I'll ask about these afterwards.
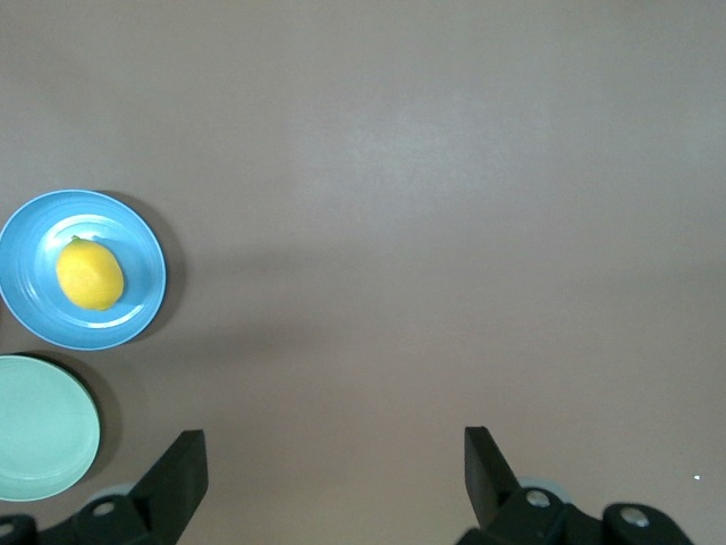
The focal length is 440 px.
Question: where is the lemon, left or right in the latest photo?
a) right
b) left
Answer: b

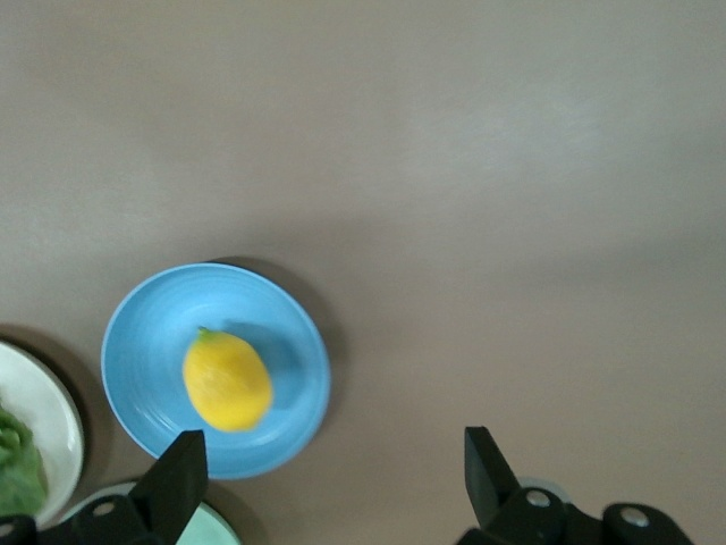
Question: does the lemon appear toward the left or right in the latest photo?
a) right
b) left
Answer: b

